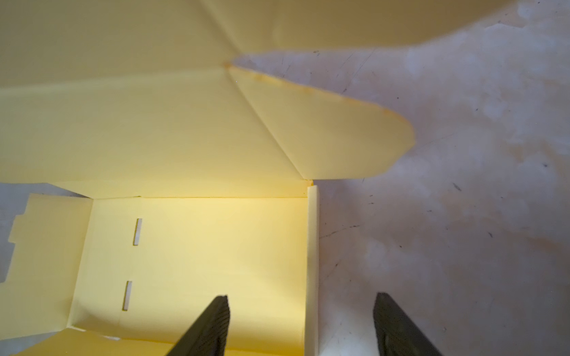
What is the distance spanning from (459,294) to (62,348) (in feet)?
0.884

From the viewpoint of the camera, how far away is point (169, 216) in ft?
0.629

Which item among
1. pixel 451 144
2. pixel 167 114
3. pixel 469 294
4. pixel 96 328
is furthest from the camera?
pixel 96 328

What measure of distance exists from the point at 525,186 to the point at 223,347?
0.202 metres

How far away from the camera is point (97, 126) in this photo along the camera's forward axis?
82 mm

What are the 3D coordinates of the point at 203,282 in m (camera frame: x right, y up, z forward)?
(-0.060, -0.073, 0.175)

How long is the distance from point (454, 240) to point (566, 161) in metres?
0.091

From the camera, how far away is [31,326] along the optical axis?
18.0 cm

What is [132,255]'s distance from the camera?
19.1 cm

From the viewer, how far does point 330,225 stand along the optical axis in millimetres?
165

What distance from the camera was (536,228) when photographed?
139 mm

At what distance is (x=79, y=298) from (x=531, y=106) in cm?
37.1

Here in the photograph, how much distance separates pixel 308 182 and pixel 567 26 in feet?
0.756

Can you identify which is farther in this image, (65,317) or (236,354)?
(65,317)

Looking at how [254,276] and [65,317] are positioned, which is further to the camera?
[65,317]

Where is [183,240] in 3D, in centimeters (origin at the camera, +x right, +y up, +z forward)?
(-7.9, -4.6, 18.5)

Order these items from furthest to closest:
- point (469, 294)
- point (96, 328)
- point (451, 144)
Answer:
point (96, 328) > point (451, 144) > point (469, 294)

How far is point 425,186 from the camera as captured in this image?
0.518 feet

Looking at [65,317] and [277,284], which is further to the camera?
[65,317]

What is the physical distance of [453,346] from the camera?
134 millimetres

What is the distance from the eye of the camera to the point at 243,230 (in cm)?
17.7

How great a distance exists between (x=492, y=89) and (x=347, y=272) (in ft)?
0.549

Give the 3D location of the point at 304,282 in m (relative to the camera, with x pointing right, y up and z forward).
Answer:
(0.014, -0.069, 0.160)
